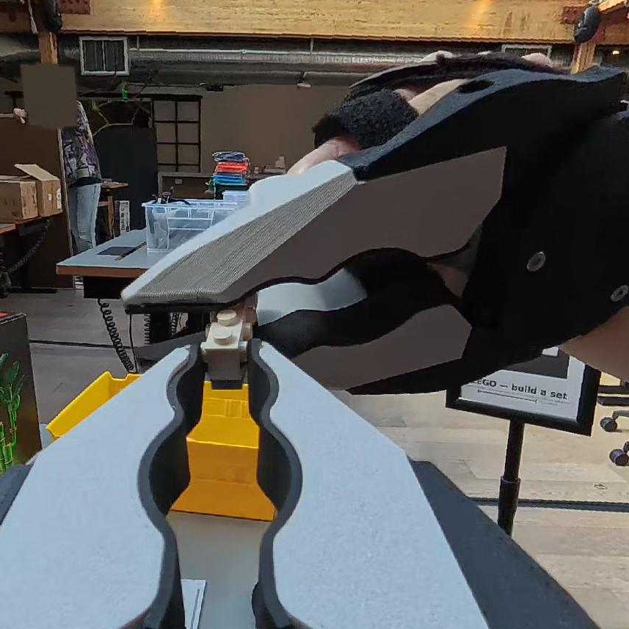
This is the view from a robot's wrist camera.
(1) Please give distance of the yellow bin at (223, 449) from the spot at pixel (225, 250). Give it in centimeters.
Solution: 54.0 cm.
(2) Checking: how far is the spot at pixel (587, 603) from the spot at pixel (473, 169) in centimeters?
Solution: 193.8 cm.
(3) Give me the depth of the yellow bin at (223, 449). Give it in centimeters.
Solution: 65.4 cm.
(4) is the spot at pixel (225, 250) behind the spot at pixel (66, 424) depth-wise
Solution: No.
(5) Taking the spot at pixel (369, 582) as the closer one, how much farther is the spot at pixel (218, 431) in centimeters?
Solution: 78.6 cm.
(6) Say the depth of the spot at pixel (587, 603). Give it in centimeters.
Solution: 172.6 cm.
(7) Where along the depth axis is the spot at pixel (473, 169), counting from the camera in centimeters?
Solution: 16.3 cm.
